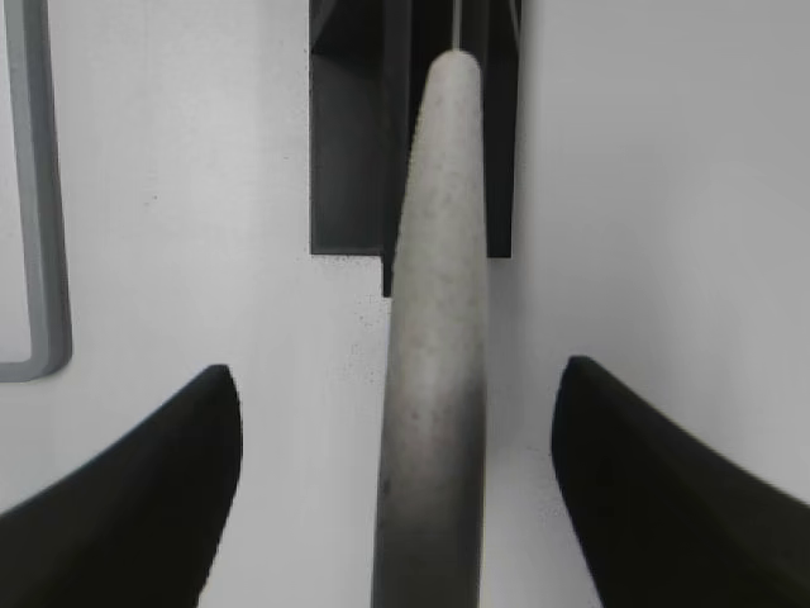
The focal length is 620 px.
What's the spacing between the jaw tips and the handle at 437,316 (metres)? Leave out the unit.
0.030
